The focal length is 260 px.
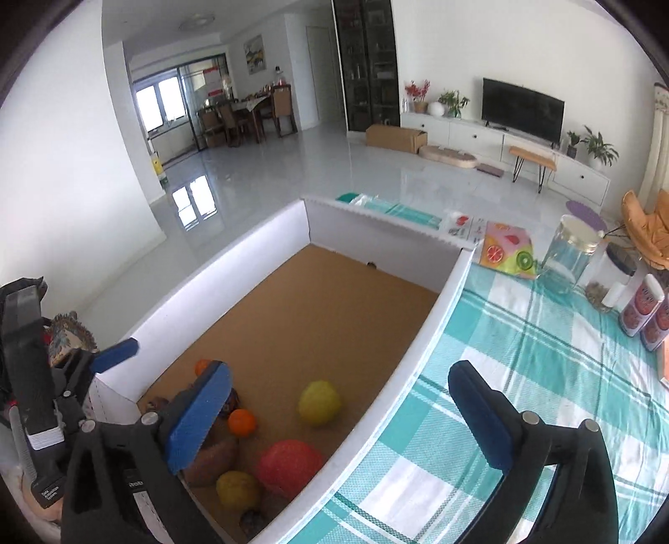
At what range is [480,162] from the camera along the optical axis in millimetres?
2087

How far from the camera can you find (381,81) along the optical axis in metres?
2.216

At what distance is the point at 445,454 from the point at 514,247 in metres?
0.367

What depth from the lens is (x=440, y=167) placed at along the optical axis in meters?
2.046

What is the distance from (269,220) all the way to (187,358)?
25.5 centimetres

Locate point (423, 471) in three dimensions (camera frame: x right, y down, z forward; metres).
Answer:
(0.092, 0.200, 0.217)

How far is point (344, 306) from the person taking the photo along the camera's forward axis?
0.380 meters

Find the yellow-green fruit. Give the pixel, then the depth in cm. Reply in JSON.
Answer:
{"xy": [319, 403], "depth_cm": 24.9}

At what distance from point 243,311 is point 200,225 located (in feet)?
5.834

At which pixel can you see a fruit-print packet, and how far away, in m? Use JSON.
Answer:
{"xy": [508, 249], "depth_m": 0.389}

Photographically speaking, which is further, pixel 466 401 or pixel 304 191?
pixel 304 191

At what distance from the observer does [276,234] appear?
413 mm

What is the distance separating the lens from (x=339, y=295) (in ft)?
1.300

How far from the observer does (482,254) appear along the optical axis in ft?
1.352

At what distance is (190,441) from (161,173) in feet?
12.803

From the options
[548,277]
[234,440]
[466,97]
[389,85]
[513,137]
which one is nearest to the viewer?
[234,440]

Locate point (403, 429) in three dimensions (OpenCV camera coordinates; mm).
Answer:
(74, 161, 257)

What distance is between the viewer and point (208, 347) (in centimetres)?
34.5

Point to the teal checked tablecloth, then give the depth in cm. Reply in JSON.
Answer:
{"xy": [544, 356], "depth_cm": 28.3}

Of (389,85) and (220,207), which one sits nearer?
(220,207)

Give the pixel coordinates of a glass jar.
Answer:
(571, 255)
